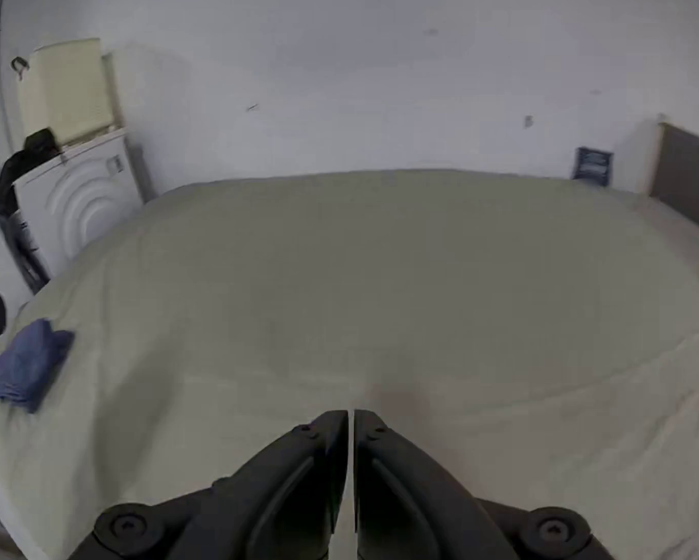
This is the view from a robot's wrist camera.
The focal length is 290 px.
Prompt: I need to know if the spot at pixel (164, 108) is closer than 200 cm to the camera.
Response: Yes.

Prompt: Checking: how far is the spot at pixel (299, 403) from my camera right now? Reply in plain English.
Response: The range from the camera to the spot at pixel (299, 403) is 26 cm.

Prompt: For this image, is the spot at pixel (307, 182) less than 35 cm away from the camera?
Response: No.

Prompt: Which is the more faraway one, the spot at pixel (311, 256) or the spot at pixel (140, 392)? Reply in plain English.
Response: For the spot at pixel (311, 256) versus the spot at pixel (140, 392), the deeper object is the spot at pixel (311, 256).

